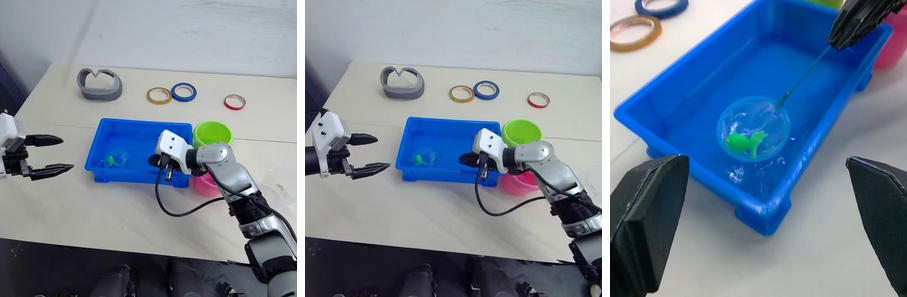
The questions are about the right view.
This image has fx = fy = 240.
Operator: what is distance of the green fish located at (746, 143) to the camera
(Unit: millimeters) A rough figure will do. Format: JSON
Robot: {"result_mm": 246}
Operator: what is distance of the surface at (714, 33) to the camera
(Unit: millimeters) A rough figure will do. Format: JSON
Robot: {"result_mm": 295}
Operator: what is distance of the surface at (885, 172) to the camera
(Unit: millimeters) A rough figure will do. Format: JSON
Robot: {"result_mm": 75}
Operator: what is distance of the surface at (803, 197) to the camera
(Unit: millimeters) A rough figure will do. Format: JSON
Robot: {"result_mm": 237}
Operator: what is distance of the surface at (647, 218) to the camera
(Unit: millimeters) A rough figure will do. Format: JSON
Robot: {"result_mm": 60}
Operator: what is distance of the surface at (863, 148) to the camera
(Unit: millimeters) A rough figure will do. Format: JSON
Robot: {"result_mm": 266}
